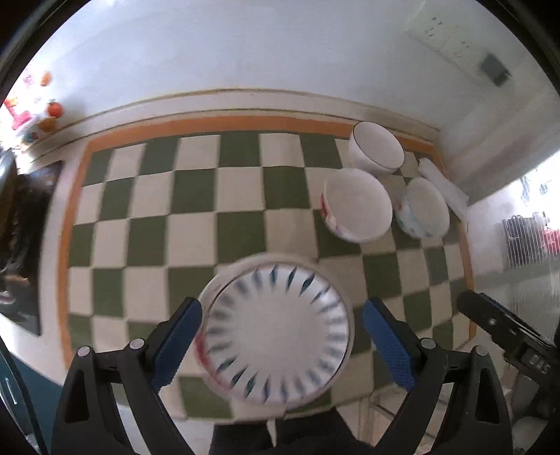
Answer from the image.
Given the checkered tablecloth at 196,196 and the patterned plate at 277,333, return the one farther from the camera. the checkered tablecloth
